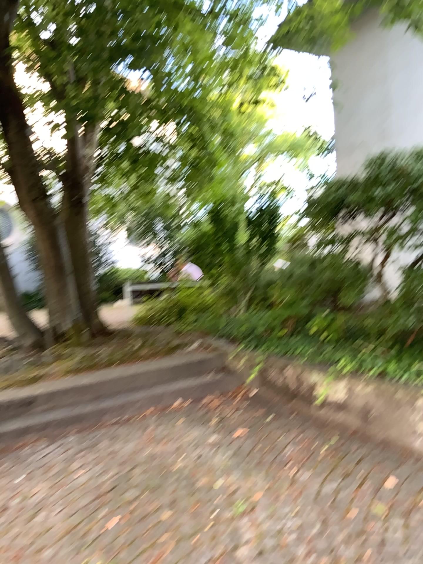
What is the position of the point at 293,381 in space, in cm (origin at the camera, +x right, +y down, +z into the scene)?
(73, 94, 416)

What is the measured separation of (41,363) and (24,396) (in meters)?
0.82

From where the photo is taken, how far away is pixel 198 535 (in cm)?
210

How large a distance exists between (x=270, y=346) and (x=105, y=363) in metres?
1.63

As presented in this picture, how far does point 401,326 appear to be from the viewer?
10.7ft

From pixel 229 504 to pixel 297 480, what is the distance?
411 millimetres

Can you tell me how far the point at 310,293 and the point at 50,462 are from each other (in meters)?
2.81

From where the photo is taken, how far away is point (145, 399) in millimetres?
4008

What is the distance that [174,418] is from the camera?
3.59 meters

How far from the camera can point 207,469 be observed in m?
2.72

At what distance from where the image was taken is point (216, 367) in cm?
464

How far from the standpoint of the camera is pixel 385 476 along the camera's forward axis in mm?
2457

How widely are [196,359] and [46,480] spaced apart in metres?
2.08

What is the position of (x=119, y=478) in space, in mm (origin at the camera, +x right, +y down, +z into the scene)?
(-535, 1181, 2732)

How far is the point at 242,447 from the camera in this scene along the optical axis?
2963 millimetres

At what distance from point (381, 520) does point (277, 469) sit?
674 mm

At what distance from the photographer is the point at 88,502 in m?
2.49

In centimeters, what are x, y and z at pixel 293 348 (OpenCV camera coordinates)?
(73, 64, 413)
